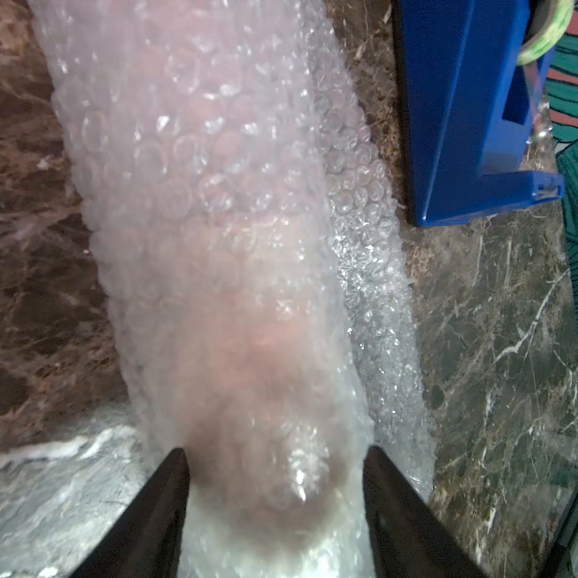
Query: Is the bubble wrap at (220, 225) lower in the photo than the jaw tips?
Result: nope
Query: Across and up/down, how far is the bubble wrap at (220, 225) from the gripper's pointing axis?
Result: left by 15 millimeters / up by 60 millimeters
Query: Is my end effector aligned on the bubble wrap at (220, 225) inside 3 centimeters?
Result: nope
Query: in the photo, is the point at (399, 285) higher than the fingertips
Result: yep
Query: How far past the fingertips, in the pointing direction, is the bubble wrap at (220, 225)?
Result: about 26 millimeters
